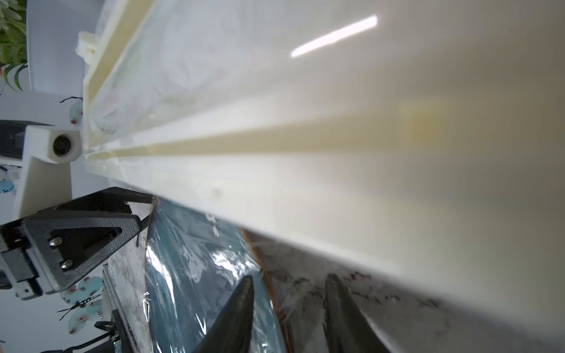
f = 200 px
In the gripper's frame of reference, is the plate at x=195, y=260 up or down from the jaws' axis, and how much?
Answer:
Down by 4.5 centimeters
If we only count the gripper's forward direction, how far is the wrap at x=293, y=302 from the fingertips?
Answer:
About 1.3 centimeters
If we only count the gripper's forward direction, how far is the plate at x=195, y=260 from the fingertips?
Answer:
About 5.5 centimeters
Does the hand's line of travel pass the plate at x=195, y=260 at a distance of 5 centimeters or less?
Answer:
No
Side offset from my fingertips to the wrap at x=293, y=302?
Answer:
Right by 0.5 centimeters
